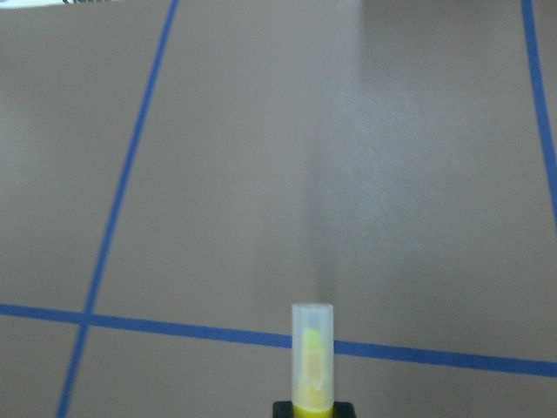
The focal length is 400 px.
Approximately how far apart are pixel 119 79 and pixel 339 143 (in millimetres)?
279

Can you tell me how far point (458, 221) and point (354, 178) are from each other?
9.6 cm

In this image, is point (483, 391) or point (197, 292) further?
point (197, 292)

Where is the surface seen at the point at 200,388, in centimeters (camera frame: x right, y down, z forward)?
(-6.3, 14.6, 32.3)

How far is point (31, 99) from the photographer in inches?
19.35

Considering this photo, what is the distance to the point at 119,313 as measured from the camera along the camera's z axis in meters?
0.361

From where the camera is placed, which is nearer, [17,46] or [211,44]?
[211,44]

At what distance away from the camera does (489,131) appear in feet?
1.201

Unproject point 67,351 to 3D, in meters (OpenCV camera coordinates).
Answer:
(-0.187, 0.127, 0.355)

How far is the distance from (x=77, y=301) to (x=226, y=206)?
0.538 feet

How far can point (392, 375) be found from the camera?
30.2cm

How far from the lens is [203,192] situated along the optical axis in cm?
39.5

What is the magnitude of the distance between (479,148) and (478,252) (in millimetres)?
99

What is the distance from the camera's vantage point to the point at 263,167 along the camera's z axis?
395 millimetres

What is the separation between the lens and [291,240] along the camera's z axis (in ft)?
1.177

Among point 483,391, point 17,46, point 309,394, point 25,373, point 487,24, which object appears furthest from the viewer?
point 17,46

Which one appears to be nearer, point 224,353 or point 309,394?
point 309,394

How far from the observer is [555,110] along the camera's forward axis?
363 millimetres

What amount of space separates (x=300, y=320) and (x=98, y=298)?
27.5 cm

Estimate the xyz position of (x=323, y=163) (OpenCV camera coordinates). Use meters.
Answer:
(0.043, -0.042, 0.384)

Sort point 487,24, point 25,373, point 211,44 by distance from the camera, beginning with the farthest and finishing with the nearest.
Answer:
point 211,44 → point 487,24 → point 25,373

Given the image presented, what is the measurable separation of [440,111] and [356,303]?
202 millimetres

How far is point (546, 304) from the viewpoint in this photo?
302 mm
